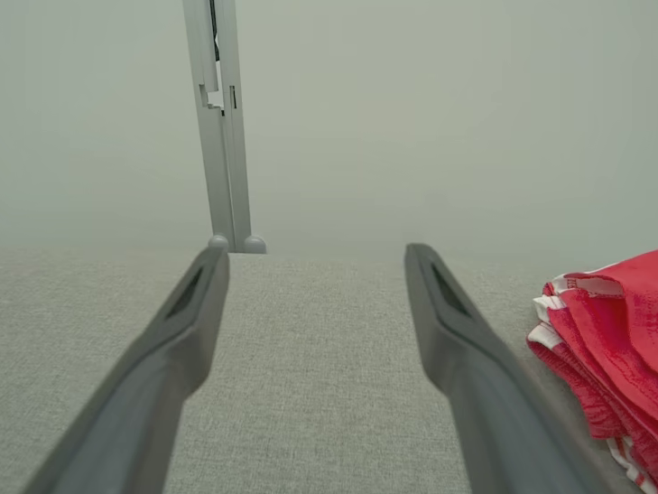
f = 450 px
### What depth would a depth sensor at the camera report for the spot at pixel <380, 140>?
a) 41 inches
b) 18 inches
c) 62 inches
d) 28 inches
d

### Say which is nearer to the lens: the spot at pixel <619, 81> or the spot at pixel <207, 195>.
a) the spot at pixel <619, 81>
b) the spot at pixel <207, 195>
a

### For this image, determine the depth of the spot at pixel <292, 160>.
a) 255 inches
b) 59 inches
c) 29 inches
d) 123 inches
c

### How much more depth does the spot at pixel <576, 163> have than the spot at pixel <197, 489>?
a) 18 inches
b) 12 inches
a

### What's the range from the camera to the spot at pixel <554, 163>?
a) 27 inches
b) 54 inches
a

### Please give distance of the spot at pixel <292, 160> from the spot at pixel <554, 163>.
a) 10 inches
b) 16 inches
b

